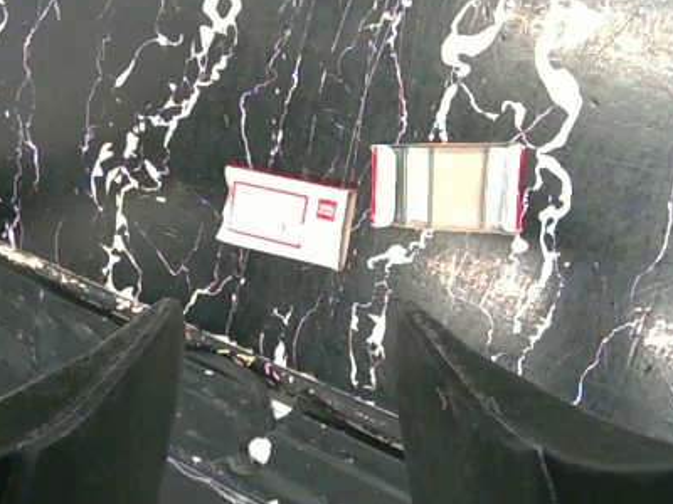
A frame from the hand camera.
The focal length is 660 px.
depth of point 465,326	0.318 meters
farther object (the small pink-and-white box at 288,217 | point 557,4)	The small pink-and-white box at 288,217
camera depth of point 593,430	0.081 meters
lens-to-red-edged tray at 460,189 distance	0.303 meters
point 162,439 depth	0.123 meters
